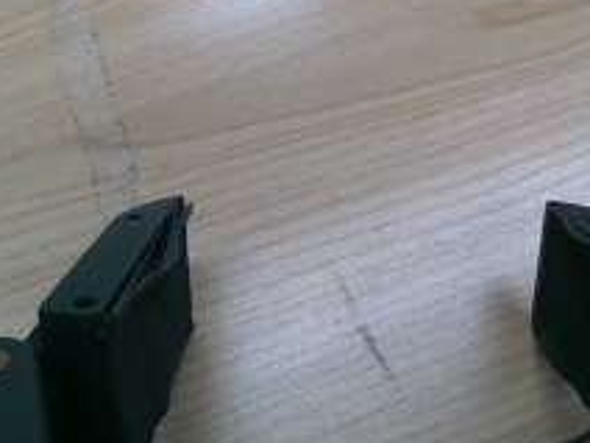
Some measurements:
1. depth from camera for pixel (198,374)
10.6 centimetres.
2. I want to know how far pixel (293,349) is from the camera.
10.7 centimetres.
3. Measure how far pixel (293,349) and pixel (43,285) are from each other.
4.8 centimetres.
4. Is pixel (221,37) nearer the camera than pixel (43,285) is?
No.
